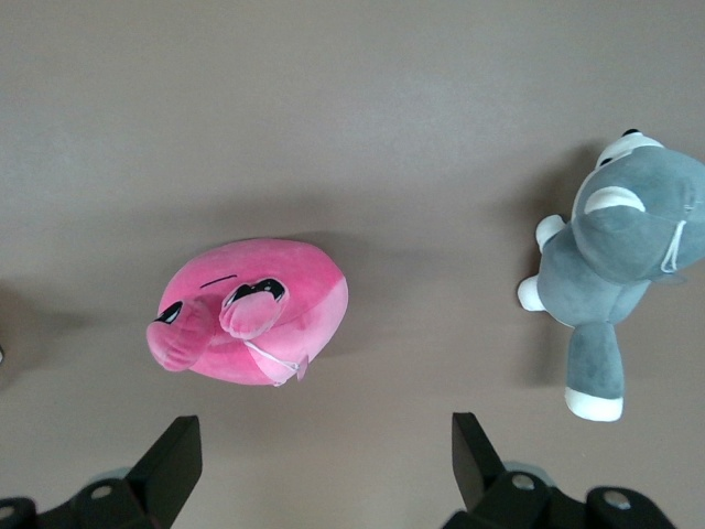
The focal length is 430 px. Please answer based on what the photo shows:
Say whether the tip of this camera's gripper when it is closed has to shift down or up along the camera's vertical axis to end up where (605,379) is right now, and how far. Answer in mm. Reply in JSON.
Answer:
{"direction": "down", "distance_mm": 49}

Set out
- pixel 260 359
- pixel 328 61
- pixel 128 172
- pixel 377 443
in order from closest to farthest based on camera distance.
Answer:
pixel 260 359 → pixel 328 61 → pixel 128 172 → pixel 377 443

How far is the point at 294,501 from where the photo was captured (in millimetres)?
579

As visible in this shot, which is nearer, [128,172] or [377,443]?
[128,172]

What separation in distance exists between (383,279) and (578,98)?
0.939 feet

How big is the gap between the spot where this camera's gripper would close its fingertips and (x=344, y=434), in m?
0.42

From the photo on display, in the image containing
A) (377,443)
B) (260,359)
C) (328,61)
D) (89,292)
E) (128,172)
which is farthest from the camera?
(377,443)

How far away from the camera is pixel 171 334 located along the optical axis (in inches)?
12.22

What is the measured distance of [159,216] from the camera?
0.48 m

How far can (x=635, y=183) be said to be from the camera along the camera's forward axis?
13.18 inches

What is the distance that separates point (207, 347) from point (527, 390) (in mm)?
393

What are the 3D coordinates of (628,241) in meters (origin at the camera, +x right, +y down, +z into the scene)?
(0.221, -0.020, 0.342)

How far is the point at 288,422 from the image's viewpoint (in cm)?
54.9

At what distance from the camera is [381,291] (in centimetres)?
50.4

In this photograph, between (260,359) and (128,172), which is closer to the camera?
(260,359)

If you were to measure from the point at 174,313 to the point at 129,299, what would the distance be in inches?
8.93

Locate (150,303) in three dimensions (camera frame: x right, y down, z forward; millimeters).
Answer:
(-246, 45, 510)

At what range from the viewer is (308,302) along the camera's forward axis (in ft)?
1.25

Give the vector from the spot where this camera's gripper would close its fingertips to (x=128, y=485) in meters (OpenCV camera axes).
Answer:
(-0.046, -0.005, -0.059)

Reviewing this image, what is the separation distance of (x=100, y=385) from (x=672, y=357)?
28.25 inches

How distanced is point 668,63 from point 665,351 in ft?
1.08

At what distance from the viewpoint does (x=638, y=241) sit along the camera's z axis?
1.117ft

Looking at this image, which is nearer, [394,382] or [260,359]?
[260,359]

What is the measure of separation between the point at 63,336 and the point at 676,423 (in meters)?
0.79

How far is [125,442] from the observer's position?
21.97 inches

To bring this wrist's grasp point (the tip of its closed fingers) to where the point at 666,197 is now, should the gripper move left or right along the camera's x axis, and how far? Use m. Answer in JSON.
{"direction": "right", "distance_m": 0.253}

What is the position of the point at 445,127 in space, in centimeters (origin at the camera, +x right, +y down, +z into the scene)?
(9.8, -15.0, 45.9)
